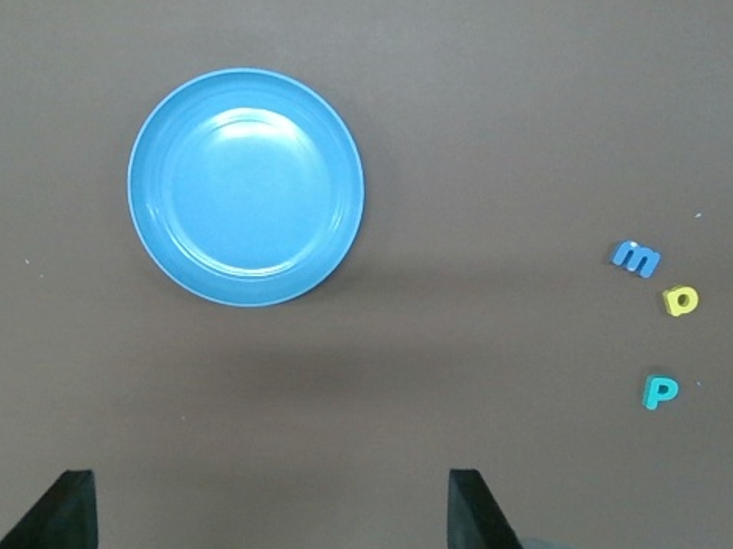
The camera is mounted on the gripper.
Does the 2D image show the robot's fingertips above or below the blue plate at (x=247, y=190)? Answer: Below
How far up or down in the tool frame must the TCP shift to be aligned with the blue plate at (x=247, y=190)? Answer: Up: 89 mm
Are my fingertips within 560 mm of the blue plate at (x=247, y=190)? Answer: Yes
